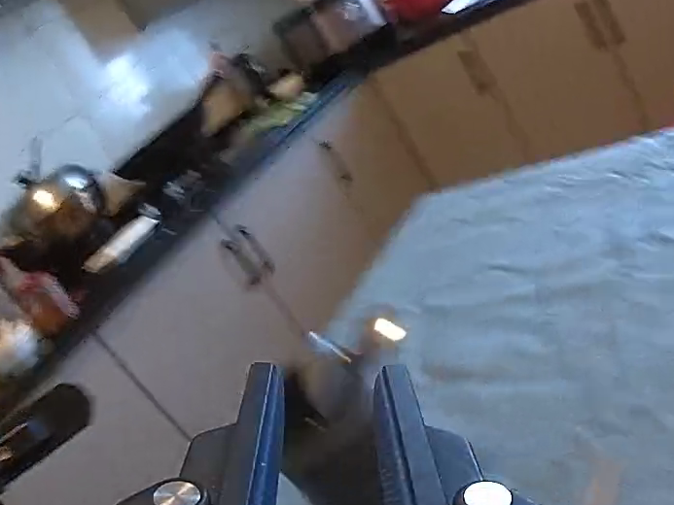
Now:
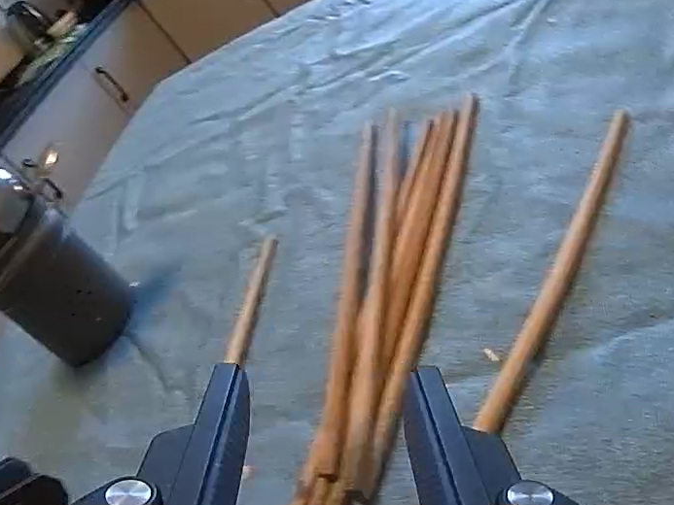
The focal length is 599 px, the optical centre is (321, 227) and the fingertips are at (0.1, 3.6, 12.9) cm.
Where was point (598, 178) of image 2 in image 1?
out of view
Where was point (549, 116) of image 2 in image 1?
out of view
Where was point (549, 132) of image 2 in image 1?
out of view
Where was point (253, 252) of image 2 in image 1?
[586, 467]
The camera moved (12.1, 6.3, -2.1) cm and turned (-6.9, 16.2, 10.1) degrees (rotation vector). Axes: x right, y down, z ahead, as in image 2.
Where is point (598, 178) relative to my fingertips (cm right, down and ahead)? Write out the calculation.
In image 1: out of view, so can't triangulate
Estimated depth ≈ 24.3 cm
Right of the camera ≈ 12.2 cm
Down from the camera ≈ -2.2 cm
Offset = (right, down, depth) - fingertips = (12.2, -2.2, 24.3) - (0.1, 3.6, 12.9) = (12.1, -5.8, 11.4) cm
If I closed now, would that point be between the fingertips? no
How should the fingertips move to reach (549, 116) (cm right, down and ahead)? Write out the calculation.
In image 1: out of view, so can't triangulate
Estimated depth ≈ 29.2 cm
Right of the camera ≈ 11.9 cm
Down from the camera ≈ -5.8 cm
Offset = (right, down, depth) - fingertips = (11.9, -5.8, 29.2) - (0.1, 3.6, 12.9) = (11.8, -9.4, 16.3) cm
If I closed now, would that point be between the fingertips? no
